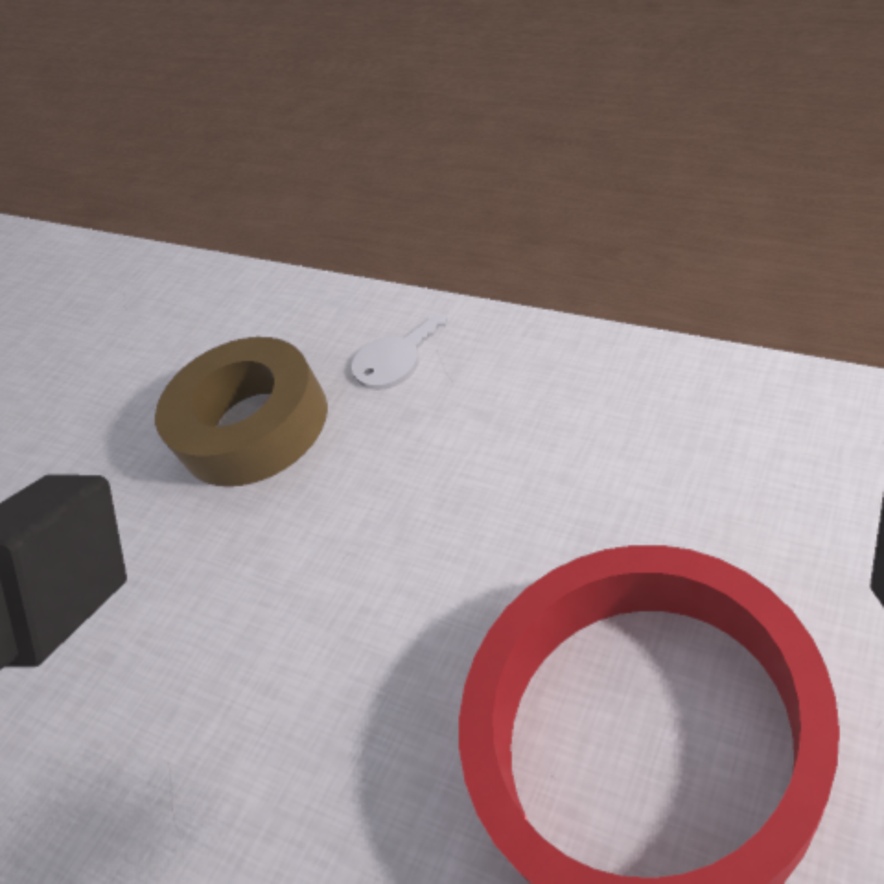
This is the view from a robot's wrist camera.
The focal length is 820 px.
Along the approach direction, how far is the key at (x=393, y=356) past the fingertips? No need to be exact. Write numbers in words.

Eight inches

Along the approach direction, how far is the roll of tape at (x=634, y=592) past the fingertips? No need to be exact. Write numbers in words.

Four inches

Along the approach direction, how far is the roll of tape at (x=231, y=385) past the fingertips? No need to be exact. Write numbers in words.

Eight inches

Along the approach direction, how far is the spot at pixel (x=175, y=490) past the fingertips? No need to be exact. Write numbers in words.

Seven inches

Along the approach direction, how far is the spot at pixel (x=223, y=719) past the fingertips? No need to be exact. Write numbers in words.

Four inches

In its own camera frame, must the tool tip rise or drop to point straight at the roll of tape at (x=634, y=592)?

Down

